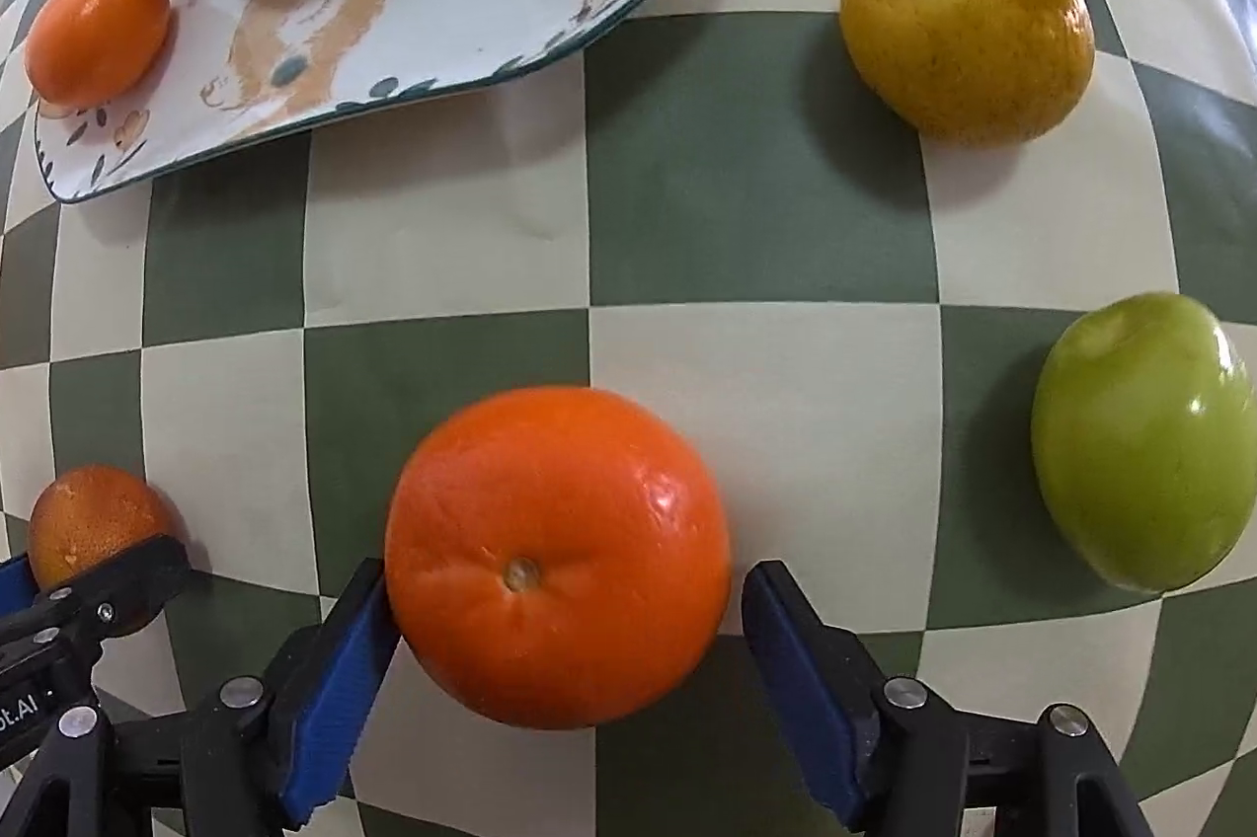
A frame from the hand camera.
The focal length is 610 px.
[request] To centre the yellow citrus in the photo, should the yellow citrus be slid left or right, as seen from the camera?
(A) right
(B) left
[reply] B
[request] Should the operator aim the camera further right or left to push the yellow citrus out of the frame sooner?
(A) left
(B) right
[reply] A
